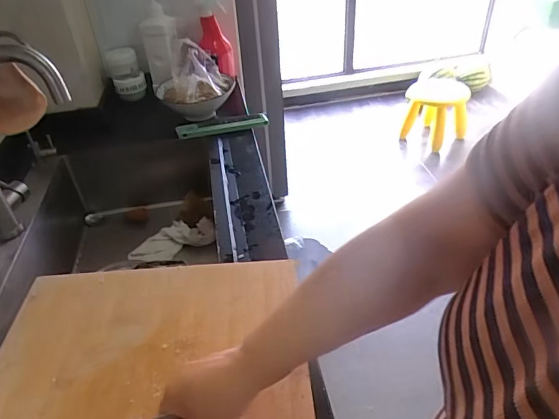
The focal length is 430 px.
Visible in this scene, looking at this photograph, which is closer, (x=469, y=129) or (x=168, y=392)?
(x=168, y=392)

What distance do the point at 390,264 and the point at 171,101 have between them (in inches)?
30.87

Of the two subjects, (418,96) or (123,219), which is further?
(418,96)

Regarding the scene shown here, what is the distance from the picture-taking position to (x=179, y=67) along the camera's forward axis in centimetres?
102.8

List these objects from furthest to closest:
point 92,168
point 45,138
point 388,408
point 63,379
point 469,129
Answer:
point 469,129 > point 388,408 > point 92,168 > point 45,138 > point 63,379

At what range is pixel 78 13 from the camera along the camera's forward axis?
959 millimetres

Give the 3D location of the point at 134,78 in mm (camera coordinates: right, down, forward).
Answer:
(-376, -341, 1074)

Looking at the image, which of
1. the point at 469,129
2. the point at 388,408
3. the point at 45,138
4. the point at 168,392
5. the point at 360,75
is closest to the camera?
the point at 168,392

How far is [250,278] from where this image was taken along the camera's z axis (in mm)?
610

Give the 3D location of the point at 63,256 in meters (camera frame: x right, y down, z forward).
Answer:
(-0.532, 0.115, 1.003)

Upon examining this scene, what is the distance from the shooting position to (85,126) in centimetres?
92.4

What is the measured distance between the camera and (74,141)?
0.905 metres

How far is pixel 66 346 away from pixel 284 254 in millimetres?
345

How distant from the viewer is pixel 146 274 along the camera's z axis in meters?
0.616

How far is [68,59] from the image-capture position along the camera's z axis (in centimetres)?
107.2

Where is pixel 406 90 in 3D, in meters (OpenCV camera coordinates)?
(0.700, -0.660, 2.441)

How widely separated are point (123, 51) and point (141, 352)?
822 millimetres

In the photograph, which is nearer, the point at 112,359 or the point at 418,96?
the point at 112,359

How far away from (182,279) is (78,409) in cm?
20.7

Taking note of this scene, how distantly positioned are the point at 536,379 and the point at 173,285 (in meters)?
0.475

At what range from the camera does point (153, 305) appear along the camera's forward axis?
56.8 cm

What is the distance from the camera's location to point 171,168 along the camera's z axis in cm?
112.1

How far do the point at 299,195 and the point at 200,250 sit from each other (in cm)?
142.9
